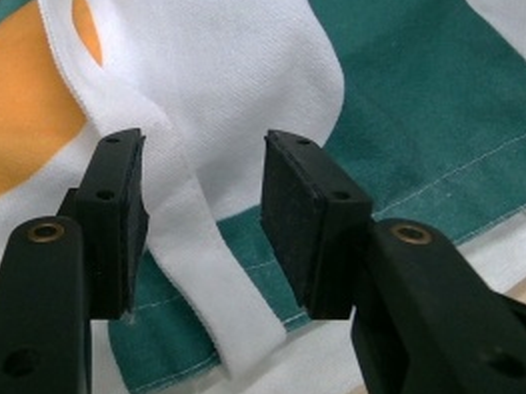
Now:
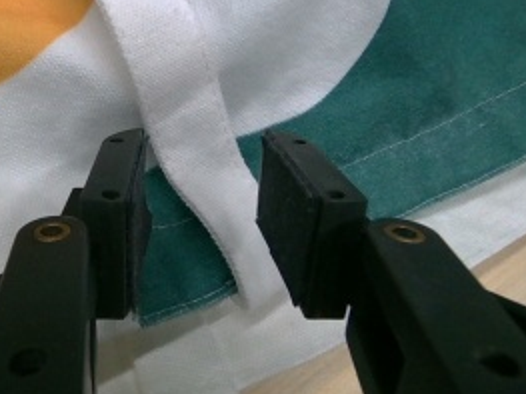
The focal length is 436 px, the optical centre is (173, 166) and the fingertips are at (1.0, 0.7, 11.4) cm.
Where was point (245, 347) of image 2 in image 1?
out of view
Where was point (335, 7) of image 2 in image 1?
[296, 106]
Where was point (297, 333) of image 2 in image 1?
out of view
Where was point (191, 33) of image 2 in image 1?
[170, 140]
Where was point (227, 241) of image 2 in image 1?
[209, 317]
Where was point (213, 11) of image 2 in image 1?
[189, 118]
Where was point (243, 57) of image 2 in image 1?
[217, 155]
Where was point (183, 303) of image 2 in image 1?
[171, 374]
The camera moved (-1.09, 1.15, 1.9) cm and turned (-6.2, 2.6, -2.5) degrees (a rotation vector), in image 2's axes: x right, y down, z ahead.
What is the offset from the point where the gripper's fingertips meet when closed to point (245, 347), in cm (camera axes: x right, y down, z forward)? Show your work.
In image 1: out of view, so can't triangulate
Estimated depth ≈ 14.5 cm
Right of the camera = (x - centre x) × depth / focal length = (245 - 173) × 14.5 / 436 = 2.4 cm
Down from the camera = (y - centre y) × depth / focal length = (347 - 166) × 14.5 / 436 = 6.0 cm
From the fingertips = (right, down, depth) - fingertips = (2.4, 6.0, 14.5) - (1.0, 0.7, 11.4) = (1.4, 5.3, 3.1) cm
Between the fingers? no
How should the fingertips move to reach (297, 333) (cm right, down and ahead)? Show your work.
In image 1: out of view, so can't triangulate
Estimated depth ≈ 14.8 cm
Right of the camera = (x - centre x) × depth / focal length = (297 - 173) × 14.8 / 436 = 4.2 cm
Down from the camera = (y - centre y) × depth / focal length = (333 - 166) × 14.8 / 436 = 5.7 cm
From the fingertips = (right, down, depth) - fingertips = (4.2, 5.7, 14.8) - (1.0, 0.7, 11.4) = (3.2, 5.0, 3.4) cm
Between the fingers? no
